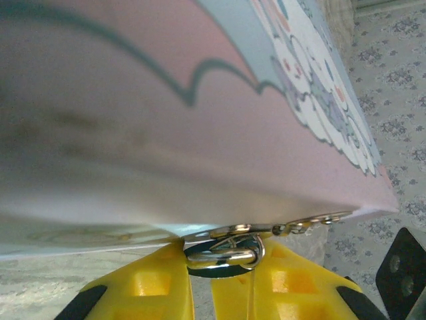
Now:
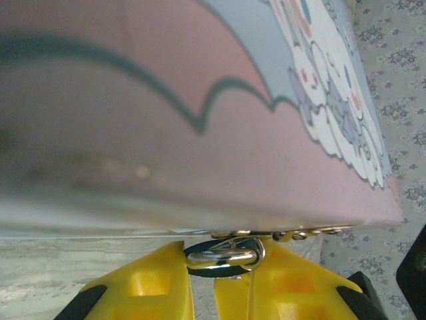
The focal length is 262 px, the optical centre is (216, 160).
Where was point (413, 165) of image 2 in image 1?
[413, 180]
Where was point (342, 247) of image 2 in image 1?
[344, 261]
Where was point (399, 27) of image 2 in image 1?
[395, 48]
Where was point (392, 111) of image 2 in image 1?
[391, 127]
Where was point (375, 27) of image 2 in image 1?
[373, 47]
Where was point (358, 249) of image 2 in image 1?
[360, 264]
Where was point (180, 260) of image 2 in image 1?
on the gripper
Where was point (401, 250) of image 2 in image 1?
hidden
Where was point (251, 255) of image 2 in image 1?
moved
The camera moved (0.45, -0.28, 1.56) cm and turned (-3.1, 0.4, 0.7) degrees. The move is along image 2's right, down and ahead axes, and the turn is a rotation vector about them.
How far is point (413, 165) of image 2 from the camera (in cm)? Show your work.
Same point in image 1: (413, 180)
Lens distortion: small
Without the rotation = (413, 180) rotated by (3.1, -0.4, -0.7) degrees = (410, 163)
Shift in x = 410 − 413 = -3 px, too small to triangulate
Estimated depth ≈ 54.5 cm
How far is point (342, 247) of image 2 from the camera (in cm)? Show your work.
Same point in image 1: (344, 261)
Lens distortion: small
Without the rotation = (344, 261) rotated by (3.1, -0.4, -0.7) degrees = (340, 243)
Shift in y = 243 − 247 = -4 px, too small to triangulate
Estimated depth ≈ 61.4 cm
